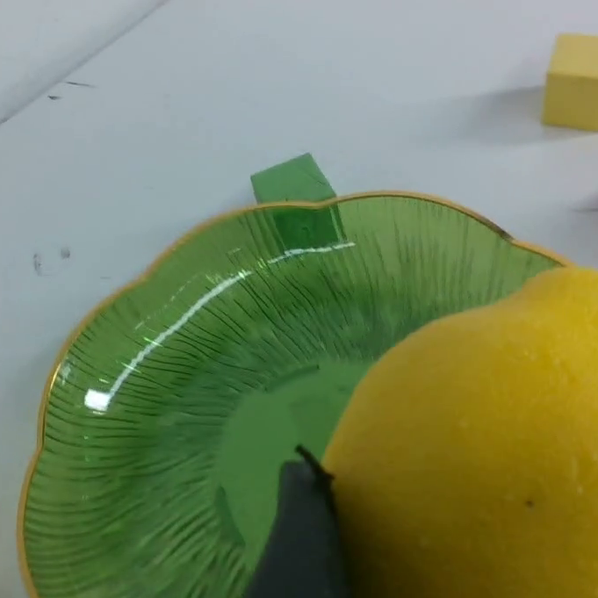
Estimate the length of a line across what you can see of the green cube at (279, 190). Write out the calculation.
Real size ≈ 3.6 cm
Edge pixels: (255, 199), (323, 174)
Apparent size = √((323 - 255)² + (199 - 174)²) = 72 px
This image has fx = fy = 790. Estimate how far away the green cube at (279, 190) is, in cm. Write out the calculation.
Depth = focal length × real size / apparent size = 790 × 3.6 / 72 = 39.5 cm
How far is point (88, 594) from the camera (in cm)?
29.6
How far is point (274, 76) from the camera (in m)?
0.520
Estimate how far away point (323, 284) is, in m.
0.388
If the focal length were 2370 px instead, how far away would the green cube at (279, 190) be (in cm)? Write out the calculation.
Depth = focal length × real size / apparent size = 2370 × 3.6 / 72 = 118.5 cm
